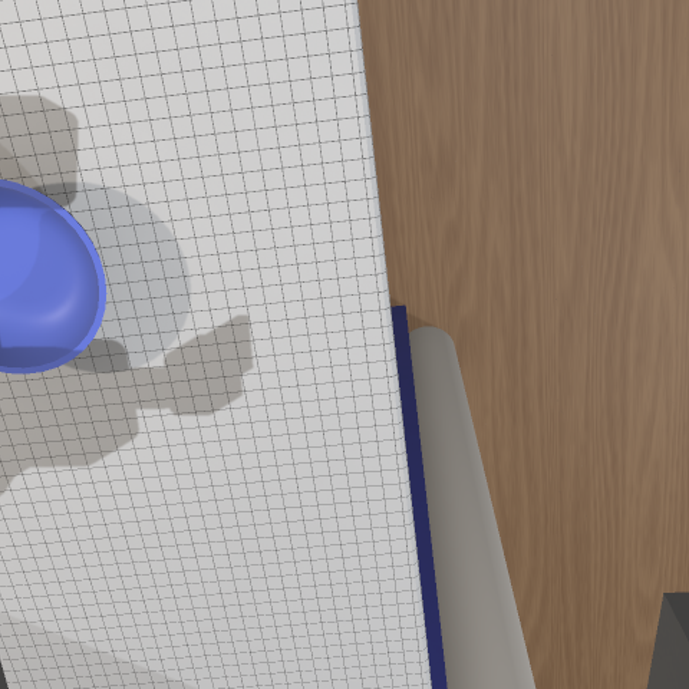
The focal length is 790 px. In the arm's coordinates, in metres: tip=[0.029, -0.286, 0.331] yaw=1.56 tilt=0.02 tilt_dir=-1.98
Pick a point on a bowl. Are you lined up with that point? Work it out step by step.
Bowl: pixel (2, 276)
Going straight down, the gripper lands at: (357, 220)
Error right in the image ≈ -0.158 m
Error up in the image ≈ -0.022 m
Image right, in the arm's axes = (cos(yaw), sin(yaw)) = (cos(1.56), sin(1.56)) = (0.011, 1.000)
Image up, in the arm's axes = (-sin(yaw), cos(yaw)) = (-1.000, 0.011)
Move = error right × image right + error up × image up = -0.158 × (0.011, 1.000) + (-0.022) × (-1.000, 0.011) = (0.020, -0.158) m
New position = tip + move = (0.029, -0.286) + (0.020, -0.158) = (0.049, -0.444) m
Length of the move = √(0.020² + (-0.158)²) = 0.159 m
Lined up (within 0.02 m)? 0.159 ≥ 0.02, so no
